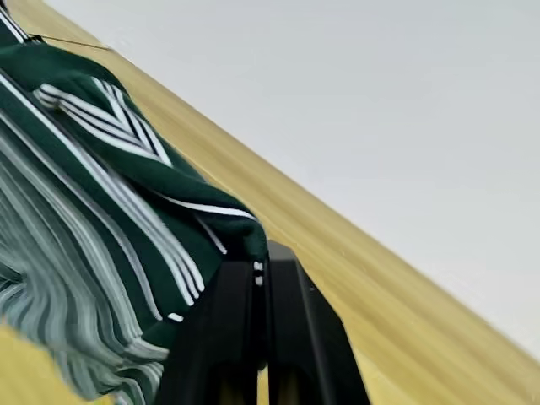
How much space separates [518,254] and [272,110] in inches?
20.27

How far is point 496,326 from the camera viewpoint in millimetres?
479

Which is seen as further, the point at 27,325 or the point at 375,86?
the point at 375,86

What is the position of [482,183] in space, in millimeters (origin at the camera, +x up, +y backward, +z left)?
(57, -413, -345)

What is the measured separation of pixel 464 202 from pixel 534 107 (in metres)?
0.16

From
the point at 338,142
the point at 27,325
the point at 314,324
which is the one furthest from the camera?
the point at 338,142

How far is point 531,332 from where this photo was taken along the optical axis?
454 millimetres

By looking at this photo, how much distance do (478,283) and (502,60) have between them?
0.36m

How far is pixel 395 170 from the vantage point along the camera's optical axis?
0.47m

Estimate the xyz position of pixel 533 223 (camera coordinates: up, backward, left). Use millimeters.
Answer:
(-6, -401, -420)

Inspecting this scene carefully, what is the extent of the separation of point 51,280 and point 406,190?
508mm

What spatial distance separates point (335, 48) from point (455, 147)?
0.26 meters

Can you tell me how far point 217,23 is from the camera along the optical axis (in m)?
0.52

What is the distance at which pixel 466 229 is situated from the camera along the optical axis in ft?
1.46

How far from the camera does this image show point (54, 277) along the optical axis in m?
0.16

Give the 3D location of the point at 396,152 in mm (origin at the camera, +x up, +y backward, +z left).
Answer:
(120, -460, -229)

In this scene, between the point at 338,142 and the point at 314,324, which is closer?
the point at 314,324

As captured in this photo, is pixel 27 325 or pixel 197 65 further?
pixel 197 65

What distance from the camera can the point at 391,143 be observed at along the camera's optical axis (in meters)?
0.46

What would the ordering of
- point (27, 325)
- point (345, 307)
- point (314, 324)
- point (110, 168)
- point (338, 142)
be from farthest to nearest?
point (338, 142), point (345, 307), point (27, 325), point (110, 168), point (314, 324)

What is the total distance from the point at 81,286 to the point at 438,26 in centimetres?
53.1

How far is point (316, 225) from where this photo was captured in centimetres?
52.9

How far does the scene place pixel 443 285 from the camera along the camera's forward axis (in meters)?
0.50
